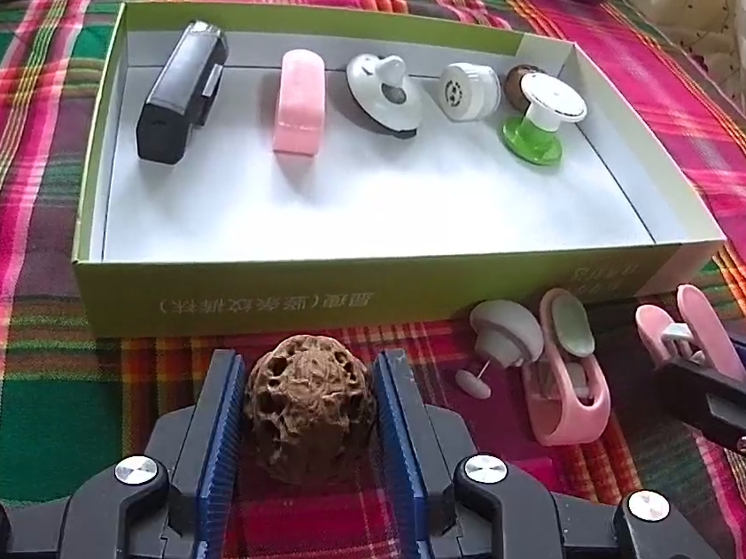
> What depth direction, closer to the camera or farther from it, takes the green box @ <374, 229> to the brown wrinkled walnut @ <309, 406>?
closer
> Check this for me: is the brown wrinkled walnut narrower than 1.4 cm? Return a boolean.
false
